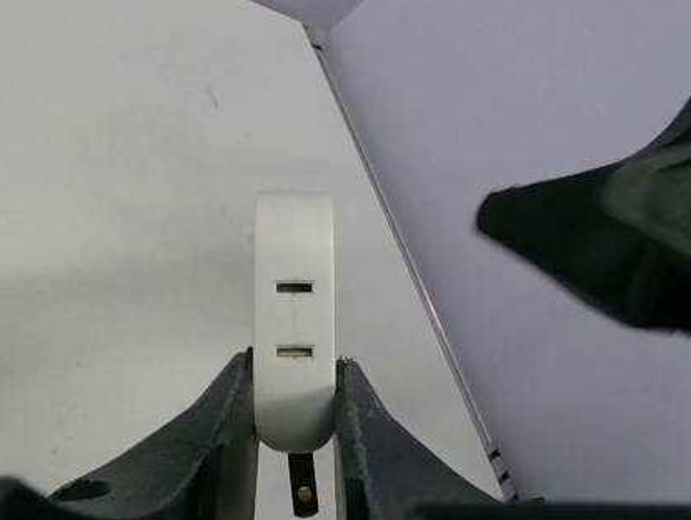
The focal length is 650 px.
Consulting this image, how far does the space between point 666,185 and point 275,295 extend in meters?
0.093

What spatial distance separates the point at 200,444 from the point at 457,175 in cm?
80.3

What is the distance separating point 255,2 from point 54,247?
0.501 meters

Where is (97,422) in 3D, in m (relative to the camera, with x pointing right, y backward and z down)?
(-0.158, -0.404, 0.103)

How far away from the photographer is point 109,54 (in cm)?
56.8

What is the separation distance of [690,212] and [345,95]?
2.739 feet

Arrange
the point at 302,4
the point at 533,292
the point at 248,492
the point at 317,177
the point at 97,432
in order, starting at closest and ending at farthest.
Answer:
1. the point at 248,492
2. the point at 97,432
3. the point at 317,177
4. the point at 533,292
5. the point at 302,4

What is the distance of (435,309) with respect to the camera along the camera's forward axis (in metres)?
0.878

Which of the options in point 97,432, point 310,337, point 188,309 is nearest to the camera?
point 310,337

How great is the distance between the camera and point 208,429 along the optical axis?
0.099 meters

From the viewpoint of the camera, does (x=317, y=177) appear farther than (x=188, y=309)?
Yes

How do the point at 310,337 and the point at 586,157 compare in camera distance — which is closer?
the point at 310,337

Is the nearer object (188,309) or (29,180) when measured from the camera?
(29,180)

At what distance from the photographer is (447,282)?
0.880 metres

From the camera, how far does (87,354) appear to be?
42.1 cm

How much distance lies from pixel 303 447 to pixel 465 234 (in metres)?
0.791

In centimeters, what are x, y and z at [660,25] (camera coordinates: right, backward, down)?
(34.1, -72.5, -25.3)

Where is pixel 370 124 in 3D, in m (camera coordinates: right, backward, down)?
(0.035, -0.935, -0.191)

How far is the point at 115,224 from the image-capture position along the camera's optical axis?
19.27 inches

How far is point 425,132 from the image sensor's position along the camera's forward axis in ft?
2.917

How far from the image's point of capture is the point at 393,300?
75.8 centimetres

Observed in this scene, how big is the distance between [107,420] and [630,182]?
36.0 cm

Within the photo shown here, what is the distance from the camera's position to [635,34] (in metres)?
0.740
